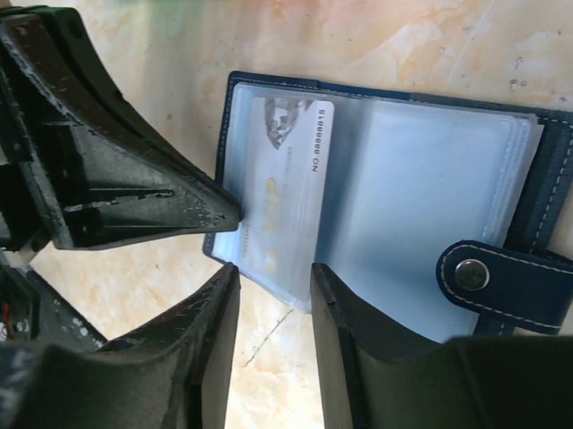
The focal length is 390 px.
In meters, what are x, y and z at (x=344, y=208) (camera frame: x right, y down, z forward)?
(0.024, -0.002, 0.163)

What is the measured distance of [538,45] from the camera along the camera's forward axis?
0.406ft

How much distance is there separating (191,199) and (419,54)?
11.6 cm

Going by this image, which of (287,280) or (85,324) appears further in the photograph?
(85,324)

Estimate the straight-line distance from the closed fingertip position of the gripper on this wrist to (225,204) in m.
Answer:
0.05

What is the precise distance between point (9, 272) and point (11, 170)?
1.172 feet

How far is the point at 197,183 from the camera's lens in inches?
7.17

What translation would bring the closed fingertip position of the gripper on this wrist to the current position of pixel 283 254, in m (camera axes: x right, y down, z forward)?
(0.002, -0.003, 0.036)

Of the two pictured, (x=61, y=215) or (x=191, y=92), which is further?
(x=191, y=92)

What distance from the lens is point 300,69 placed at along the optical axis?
0.18 metres

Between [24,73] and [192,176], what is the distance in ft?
0.25

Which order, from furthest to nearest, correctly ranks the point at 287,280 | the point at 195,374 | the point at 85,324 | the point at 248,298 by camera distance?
the point at 85,324, the point at 248,298, the point at 287,280, the point at 195,374

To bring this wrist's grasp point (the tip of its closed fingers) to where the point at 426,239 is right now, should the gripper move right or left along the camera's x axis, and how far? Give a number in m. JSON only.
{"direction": "right", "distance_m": 0.055}

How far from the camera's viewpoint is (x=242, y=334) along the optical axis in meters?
0.22

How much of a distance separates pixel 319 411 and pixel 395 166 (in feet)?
0.40

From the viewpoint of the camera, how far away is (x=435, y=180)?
0.14 m

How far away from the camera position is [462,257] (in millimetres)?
118

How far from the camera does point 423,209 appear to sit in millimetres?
141

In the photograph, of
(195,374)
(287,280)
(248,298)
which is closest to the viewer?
(195,374)

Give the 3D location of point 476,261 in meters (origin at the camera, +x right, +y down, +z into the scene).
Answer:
(0.057, 0.014, 0.116)

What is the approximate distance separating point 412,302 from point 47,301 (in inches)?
15.27

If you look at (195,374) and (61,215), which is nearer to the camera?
(195,374)

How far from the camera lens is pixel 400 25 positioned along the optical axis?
0.15 meters

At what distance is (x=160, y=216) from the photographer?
0.622 ft

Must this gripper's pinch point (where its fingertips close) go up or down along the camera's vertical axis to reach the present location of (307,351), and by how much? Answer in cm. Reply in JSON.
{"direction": "down", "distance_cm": 4.6}

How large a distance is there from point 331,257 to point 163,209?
0.08 meters

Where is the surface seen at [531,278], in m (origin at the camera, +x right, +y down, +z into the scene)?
(0.070, 0.018, 0.110)
